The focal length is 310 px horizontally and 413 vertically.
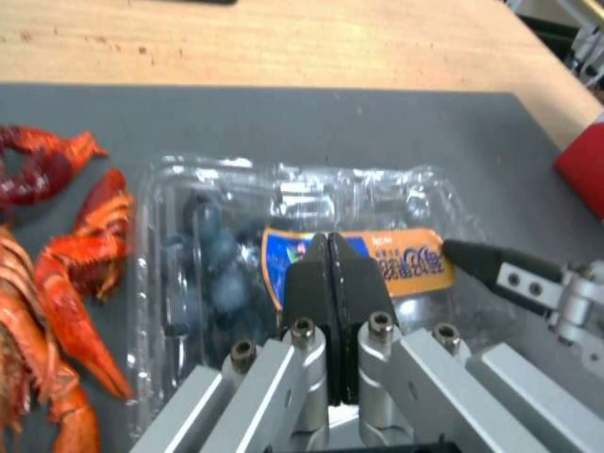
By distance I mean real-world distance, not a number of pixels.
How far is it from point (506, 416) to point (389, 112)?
27.0 cm

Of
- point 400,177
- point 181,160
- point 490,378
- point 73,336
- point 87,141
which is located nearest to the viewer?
point 490,378

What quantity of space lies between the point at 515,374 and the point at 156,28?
0.983 ft

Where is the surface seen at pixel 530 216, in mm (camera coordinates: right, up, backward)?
(223, 11, -293)

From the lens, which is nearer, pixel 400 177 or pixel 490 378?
pixel 490 378

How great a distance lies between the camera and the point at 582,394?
21.2 cm

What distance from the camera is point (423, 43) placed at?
16.06 inches

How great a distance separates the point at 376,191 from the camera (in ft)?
0.80

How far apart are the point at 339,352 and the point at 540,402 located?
0.173 ft

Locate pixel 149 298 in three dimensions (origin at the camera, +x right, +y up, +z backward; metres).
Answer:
(-0.077, -0.026, -0.156)

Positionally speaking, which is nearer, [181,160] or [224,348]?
[224,348]

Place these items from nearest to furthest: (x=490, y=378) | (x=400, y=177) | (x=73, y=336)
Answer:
(x=490, y=378) < (x=73, y=336) < (x=400, y=177)

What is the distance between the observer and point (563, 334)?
14.9cm

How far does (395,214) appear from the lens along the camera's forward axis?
24.3 cm

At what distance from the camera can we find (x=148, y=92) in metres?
0.22

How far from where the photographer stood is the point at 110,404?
0.13 metres

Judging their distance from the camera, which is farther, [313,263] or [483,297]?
[483,297]

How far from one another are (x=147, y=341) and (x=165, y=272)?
29 mm

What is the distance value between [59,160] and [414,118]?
292 millimetres

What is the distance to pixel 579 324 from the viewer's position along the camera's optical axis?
14.4 cm

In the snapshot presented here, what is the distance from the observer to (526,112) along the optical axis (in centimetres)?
40.4

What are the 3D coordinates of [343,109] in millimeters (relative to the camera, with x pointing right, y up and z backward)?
(40, 85, -282)
